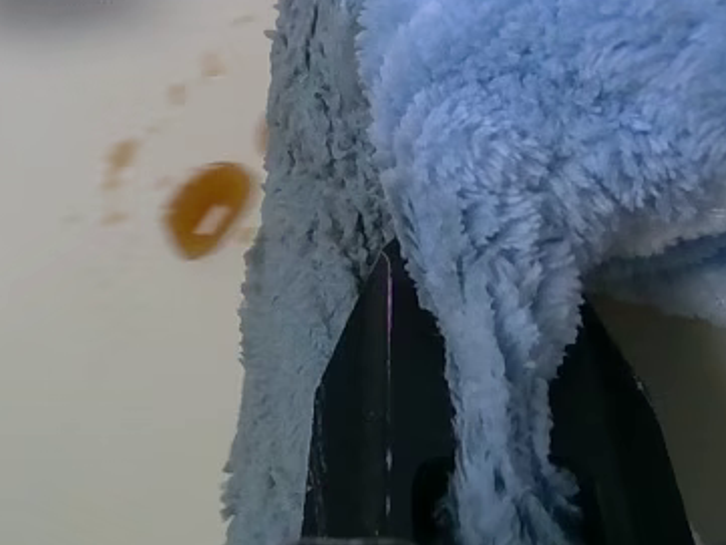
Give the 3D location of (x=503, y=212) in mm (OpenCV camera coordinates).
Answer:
(15, -6, 82)

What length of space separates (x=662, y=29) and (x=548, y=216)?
2.3cm

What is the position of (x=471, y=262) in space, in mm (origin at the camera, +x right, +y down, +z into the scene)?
(11, -1, 82)

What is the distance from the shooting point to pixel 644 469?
0.08 metres

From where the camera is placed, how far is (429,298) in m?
0.09

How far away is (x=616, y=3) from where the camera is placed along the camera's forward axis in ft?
0.27

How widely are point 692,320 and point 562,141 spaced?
0.210 ft

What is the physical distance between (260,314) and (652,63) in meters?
0.07

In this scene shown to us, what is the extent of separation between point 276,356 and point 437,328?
0.143 ft

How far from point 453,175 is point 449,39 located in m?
0.02

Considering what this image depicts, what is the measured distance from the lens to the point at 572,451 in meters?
0.08

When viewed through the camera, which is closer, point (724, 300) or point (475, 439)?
point (475, 439)

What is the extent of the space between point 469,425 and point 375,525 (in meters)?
0.01

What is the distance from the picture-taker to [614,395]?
85mm

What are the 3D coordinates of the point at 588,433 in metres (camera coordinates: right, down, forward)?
(0.023, 0.016, 0.080)

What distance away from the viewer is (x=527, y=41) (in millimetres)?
85

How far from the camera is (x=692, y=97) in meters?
0.08

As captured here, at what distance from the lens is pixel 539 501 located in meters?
0.08

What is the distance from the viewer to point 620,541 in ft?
0.23
